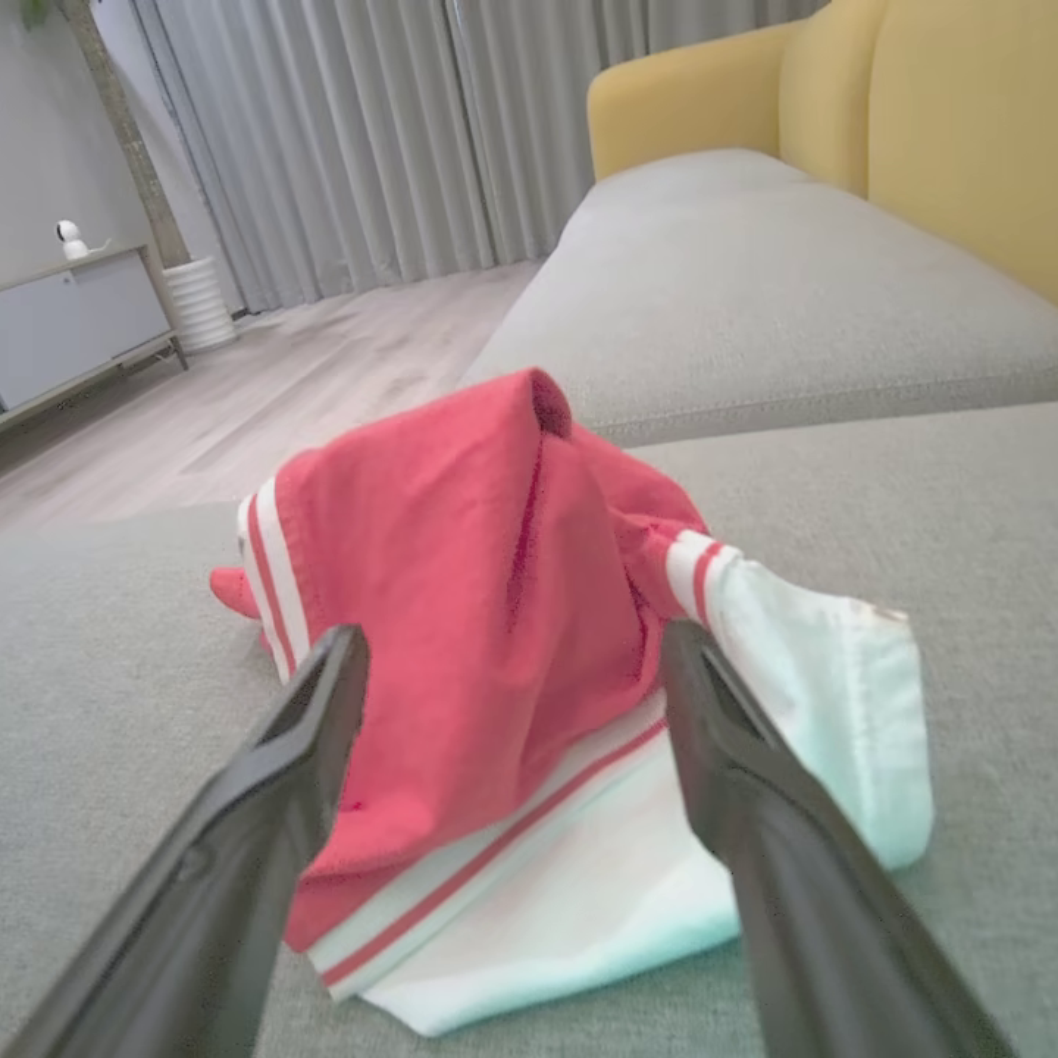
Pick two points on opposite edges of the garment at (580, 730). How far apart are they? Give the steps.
Physical size ≈ 14.3 cm
Edge pixels: (466, 389), (658, 963)
Size in the image = √((658 - 466)² + (963 - 389)²) = 605 px
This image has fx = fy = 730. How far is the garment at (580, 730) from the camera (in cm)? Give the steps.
Depth = focal length × physical size / size in the image = 730 × 14.3 / 605 = 17.3 cm
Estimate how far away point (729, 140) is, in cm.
235.7
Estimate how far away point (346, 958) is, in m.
0.17
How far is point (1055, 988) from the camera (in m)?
0.14
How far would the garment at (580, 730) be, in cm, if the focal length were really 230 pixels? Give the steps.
Depth = focal length × physical size / size in the image = 230 × 14.3 / 605 = 5.4 cm
